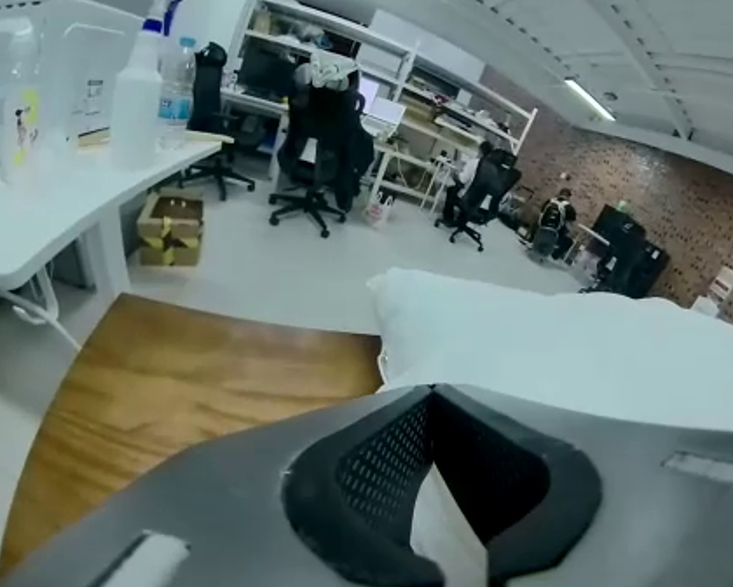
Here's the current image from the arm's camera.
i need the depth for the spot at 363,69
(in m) around 2.29 metres
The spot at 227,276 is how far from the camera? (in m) around 1.34 metres
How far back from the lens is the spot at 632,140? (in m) around 2.35 metres
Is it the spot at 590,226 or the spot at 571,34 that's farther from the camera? the spot at 590,226
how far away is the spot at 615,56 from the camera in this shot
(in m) around 1.36 metres
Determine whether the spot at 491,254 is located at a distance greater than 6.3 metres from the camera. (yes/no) no
